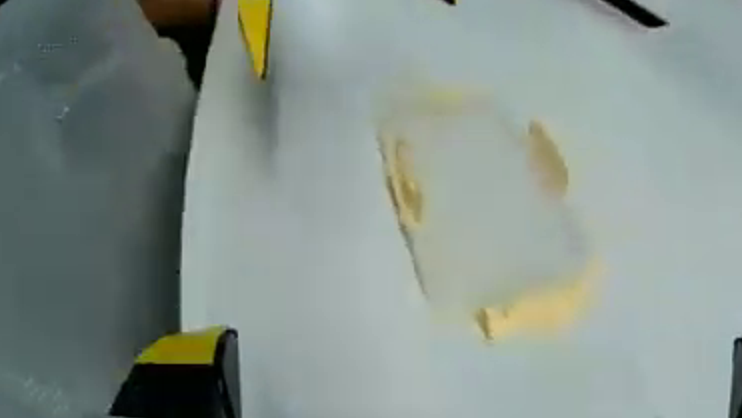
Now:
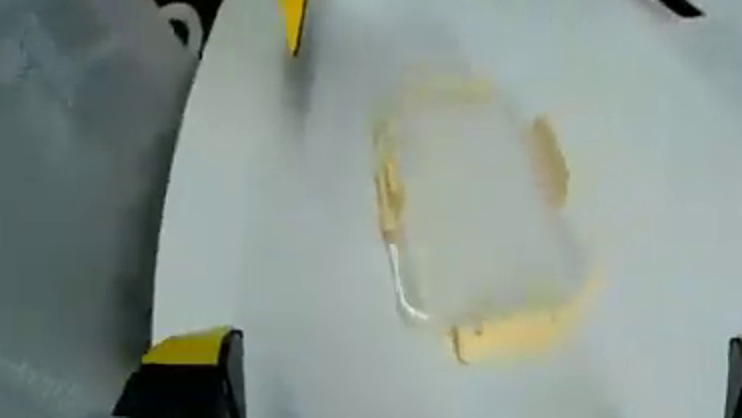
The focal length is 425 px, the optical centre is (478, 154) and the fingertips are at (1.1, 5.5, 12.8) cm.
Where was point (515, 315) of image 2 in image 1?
[532, 298]
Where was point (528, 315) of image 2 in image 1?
[545, 298]
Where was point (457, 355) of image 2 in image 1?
[485, 334]
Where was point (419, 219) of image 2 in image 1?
[437, 215]
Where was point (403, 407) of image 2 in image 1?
[439, 385]
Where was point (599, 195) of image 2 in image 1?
[596, 190]
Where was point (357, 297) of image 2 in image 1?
[383, 289]
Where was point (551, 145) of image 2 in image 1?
[548, 147]
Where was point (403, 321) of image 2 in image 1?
[429, 307]
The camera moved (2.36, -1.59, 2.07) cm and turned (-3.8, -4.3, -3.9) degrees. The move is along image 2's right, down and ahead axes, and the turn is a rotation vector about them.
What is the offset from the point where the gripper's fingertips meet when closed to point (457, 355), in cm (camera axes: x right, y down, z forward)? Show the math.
Same point in image 1: (485, 334)
Lens distortion: significant, but it mostly cancels in the depth
Corrected for the turn = (485, 334) rotated by (3.8, 4.3, 3.9) degrees = (505, 303)
Shift in y = 303 - 355 = -52 px
Pixels from centre = 303 - 154 = 149 px
Depth = (focal length · move down - pixels from centre · move ahead) / shift = (425 · (-1.59) - 149 · 2.07) / (-52) = (-675.75 - 308.43) / (-52) = -984.18 / (-52) = 18.9 cm
Right of the camera ≈ -1.0 cm
Down from the camera ≈ 9.7 cm
From the fingertips = (right, down, depth) - fingertips = (-1.0, 9.7, 18.9) - (1.1, 5.5, 12.8) = (-2.1, 4.2, 6.1) cm
Between the fingers? no
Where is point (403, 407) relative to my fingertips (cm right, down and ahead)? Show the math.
Same point in image 1: (439, 385)
Lens distortion: too large to triangulate
Depth ≈ 17.1 cm
Right of the camera ≈ -3.5 cm
Down from the camera ≈ 11.8 cm
From the fingertips = (right, down, depth) - fingertips = (-3.5, 11.8, 17.1) - (1.1, 5.5, 12.8) = (-4.6, 6.3, 4.3) cm
Between the fingers? no
